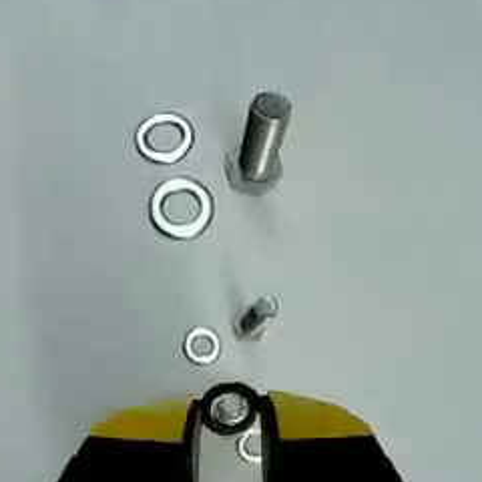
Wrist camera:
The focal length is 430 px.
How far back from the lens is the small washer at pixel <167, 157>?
25.3 centimetres
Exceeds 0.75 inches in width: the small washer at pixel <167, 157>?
Yes
